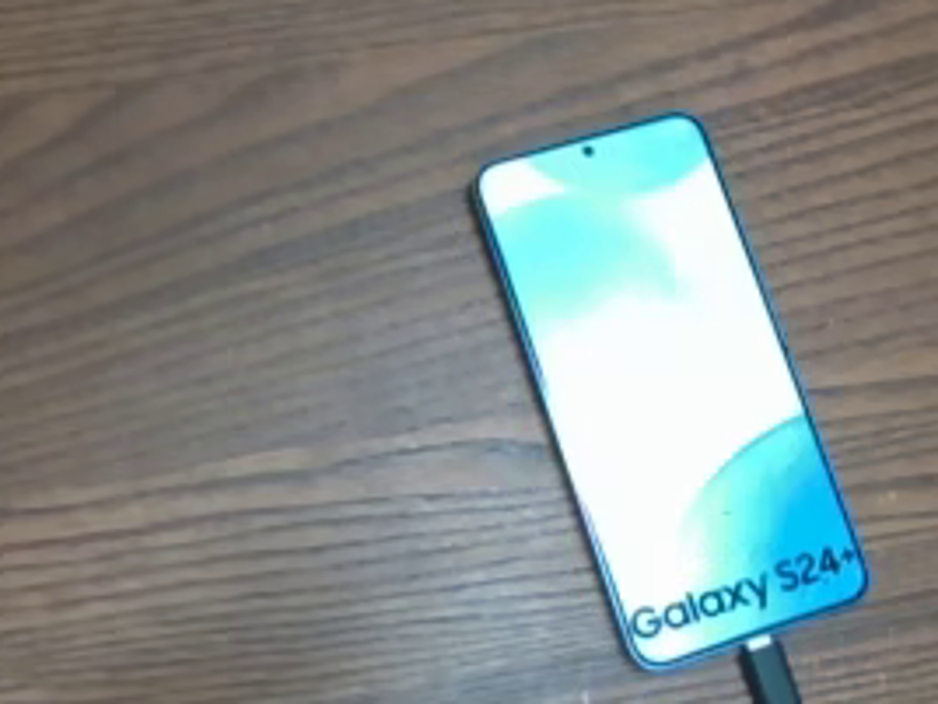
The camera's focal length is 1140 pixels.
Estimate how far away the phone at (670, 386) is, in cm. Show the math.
Real size ≈ 15.6 cm
Opposite edges: (585, 139), (756, 635)
Apparent size = √((756 - 585)² + (635 - 139)²) = 525 px
Distance from the camera = focal length × real size / apparent size = 1140 × 15.6 / 525 = 33.9 cm
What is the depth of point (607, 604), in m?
0.33
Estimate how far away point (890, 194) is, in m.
0.36
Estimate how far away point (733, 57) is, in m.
0.36
